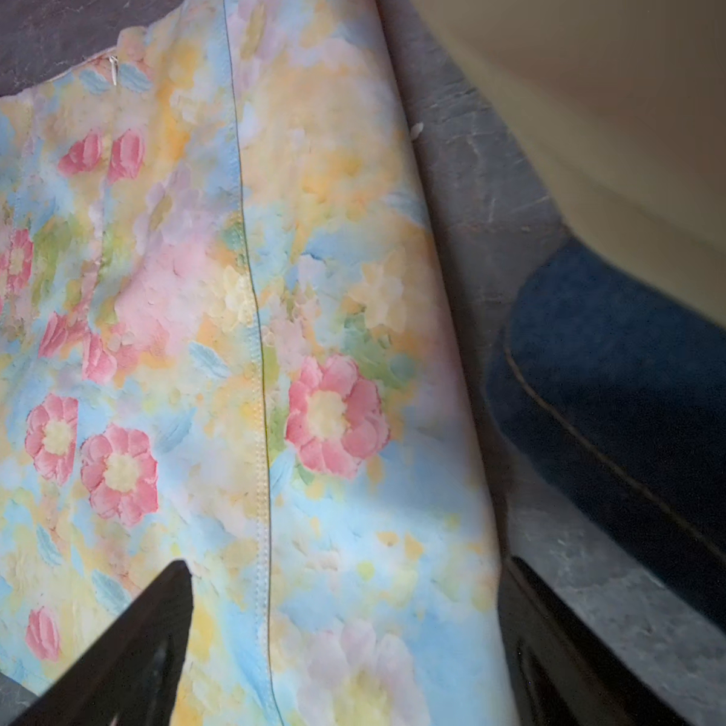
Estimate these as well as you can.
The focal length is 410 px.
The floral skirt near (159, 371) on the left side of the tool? Yes
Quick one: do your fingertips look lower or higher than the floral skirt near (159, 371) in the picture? Lower
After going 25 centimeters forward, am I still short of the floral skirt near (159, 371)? No
